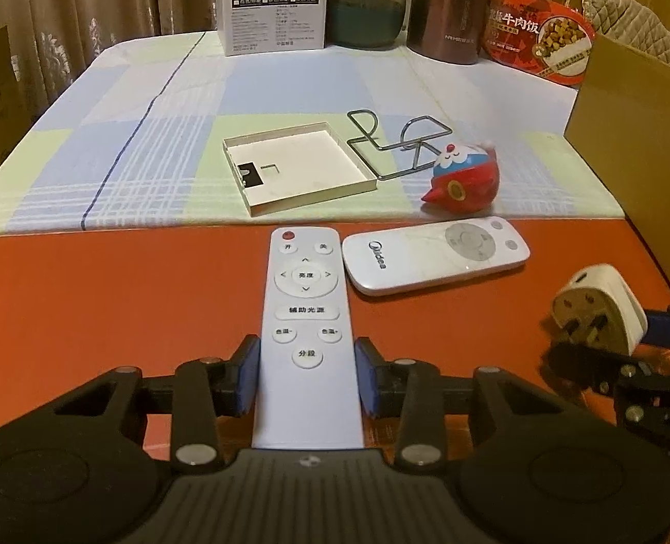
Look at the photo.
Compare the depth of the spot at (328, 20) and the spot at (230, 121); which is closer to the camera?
The spot at (230, 121).
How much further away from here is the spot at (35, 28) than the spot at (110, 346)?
About 73.2 centimeters.
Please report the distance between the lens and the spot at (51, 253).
About 19.9 centimeters.
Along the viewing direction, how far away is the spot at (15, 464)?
About 4.4 centimeters.
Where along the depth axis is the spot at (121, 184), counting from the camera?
About 24.3 centimeters.
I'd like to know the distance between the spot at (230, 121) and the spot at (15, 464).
About 31.2 centimeters.
